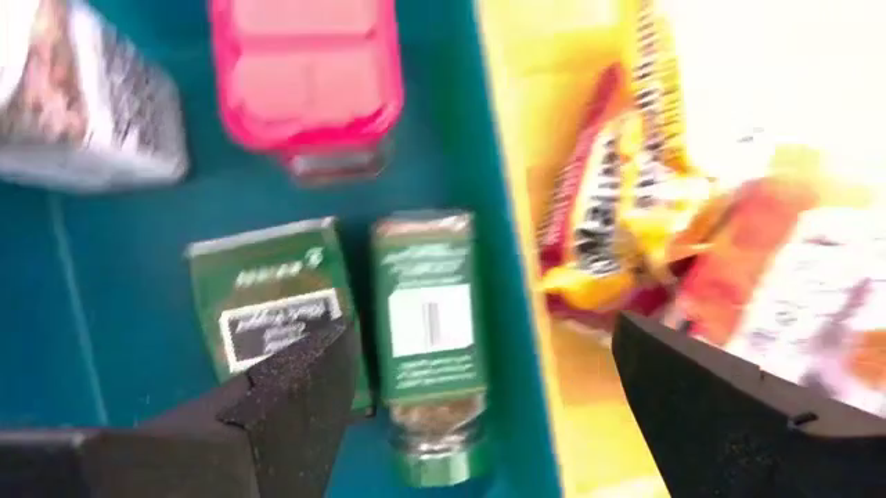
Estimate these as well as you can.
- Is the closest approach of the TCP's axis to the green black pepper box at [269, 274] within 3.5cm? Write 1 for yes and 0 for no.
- 0
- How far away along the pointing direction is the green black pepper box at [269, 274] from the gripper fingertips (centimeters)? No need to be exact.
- 6cm
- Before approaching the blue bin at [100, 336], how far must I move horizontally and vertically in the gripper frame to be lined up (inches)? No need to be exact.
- 7in left / 2in down
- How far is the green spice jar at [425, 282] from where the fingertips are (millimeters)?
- 69mm
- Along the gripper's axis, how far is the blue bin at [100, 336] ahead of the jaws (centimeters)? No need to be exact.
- 8cm
